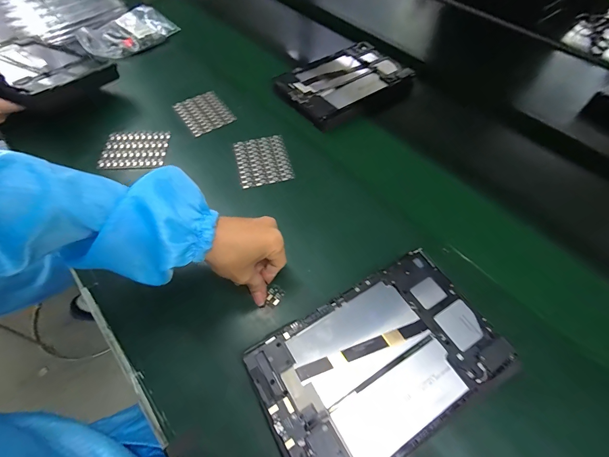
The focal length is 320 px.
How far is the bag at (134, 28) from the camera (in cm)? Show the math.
Edge pixels: (85, 50), (167, 18)
Physical size ≈ 19.2 cm
Size in the image = √((167 - 85)² + (50 - 18)²) = 88 px
Distance from the camera = focal length × physical size / size in the image = 320 × 19.2 / 88 = 69.8 cm
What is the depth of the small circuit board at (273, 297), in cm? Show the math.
Edge pixels: (274, 284), (264, 307)
Physical size ≈ 3.1 cm
Size in the image = √((274 - 264)² + (307 - 284)²) = 25 px
Distance from the camera = focal length × physical size / size in the image = 320 × 3.1 / 25 = 39.7 cm
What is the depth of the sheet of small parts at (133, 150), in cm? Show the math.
Edge pixels: (101, 151), (167, 149)
Physical size ≈ 10.7 cm
Size in the image = √((167 - 101)² + (151 - 149)²) = 66 px
Distance from the camera = focal length × physical size / size in the image = 320 × 10.7 / 66 = 51.9 cm
